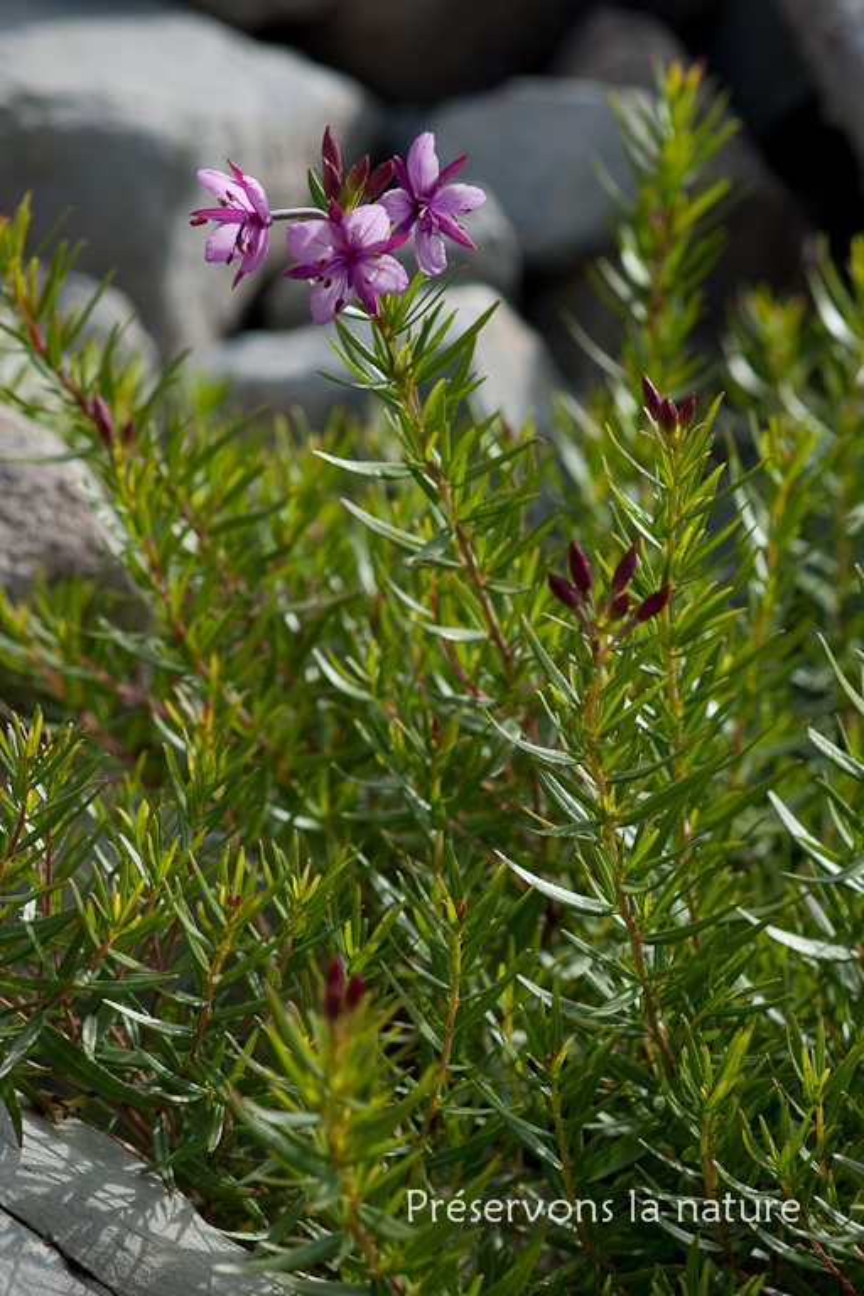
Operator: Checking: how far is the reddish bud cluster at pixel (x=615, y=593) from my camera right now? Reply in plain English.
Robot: 0.337 m from the camera.
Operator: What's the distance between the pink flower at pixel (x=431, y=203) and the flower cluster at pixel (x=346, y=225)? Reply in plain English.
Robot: I get 0.028 m.
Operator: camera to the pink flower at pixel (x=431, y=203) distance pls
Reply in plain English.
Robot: The camera is 0.361 m from the pink flower at pixel (x=431, y=203).
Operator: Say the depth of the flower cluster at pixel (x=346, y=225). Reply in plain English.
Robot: The depth is 0.341 m.
